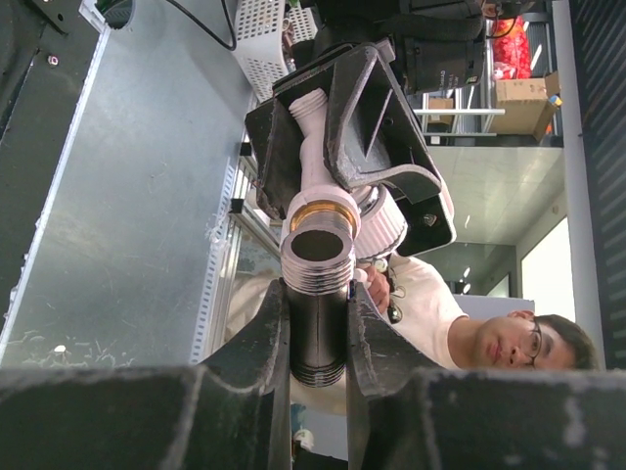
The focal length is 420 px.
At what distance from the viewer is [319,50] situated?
0.29 meters

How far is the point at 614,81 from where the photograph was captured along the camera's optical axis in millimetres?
3534

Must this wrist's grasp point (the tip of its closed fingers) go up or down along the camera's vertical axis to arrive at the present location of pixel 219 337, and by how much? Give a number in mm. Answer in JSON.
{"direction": "down", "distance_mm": 168}

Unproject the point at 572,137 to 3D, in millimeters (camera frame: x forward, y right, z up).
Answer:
(3937, 2500, 937)

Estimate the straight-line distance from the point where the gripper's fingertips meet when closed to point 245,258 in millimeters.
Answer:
750

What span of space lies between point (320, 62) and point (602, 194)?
14.015 feet

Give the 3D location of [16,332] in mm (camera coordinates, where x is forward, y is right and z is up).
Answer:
(370, -258, -85)

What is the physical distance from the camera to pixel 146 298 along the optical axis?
55.1cm

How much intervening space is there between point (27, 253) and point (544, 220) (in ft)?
16.40

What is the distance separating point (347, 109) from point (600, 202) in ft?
14.22

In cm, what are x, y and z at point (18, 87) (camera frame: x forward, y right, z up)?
(36.4, -25.1, 12.5)

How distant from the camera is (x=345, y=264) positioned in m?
0.11

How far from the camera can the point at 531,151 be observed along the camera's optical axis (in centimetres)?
403.8

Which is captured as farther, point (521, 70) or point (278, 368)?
point (521, 70)

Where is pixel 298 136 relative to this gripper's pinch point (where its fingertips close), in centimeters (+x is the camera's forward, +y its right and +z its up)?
(6.4, -1.1, 6.8)

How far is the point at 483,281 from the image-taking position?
16.152ft

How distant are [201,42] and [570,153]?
4220mm

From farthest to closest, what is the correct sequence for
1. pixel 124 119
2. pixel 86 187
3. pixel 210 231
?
1. pixel 210 231
2. pixel 124 119
3. pixel 86 187

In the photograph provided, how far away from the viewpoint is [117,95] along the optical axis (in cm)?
48.4

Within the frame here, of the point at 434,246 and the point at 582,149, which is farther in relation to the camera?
the point at 582,149

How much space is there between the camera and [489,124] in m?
4.04

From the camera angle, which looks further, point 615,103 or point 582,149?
point 582,149

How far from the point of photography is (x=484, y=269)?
4.96 m

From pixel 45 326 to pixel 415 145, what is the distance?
0.38 metres

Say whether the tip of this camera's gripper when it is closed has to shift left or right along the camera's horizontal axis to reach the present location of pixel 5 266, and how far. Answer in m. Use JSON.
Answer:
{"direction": "left", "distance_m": 0.261}

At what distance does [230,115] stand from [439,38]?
563 mm

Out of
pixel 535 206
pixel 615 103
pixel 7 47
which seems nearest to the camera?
pixel 7 47
